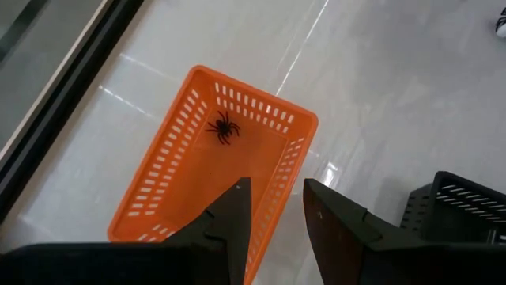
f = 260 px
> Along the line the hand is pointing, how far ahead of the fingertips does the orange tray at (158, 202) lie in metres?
0.108 m
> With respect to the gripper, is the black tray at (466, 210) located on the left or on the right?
right
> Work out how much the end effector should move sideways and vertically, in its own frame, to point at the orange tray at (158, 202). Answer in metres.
left: 0.100 m; down: 0.075 m
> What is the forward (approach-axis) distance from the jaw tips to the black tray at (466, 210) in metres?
0.107 m
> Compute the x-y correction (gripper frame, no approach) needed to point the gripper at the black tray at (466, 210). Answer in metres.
right: 0.188 m; down: 0.083 m
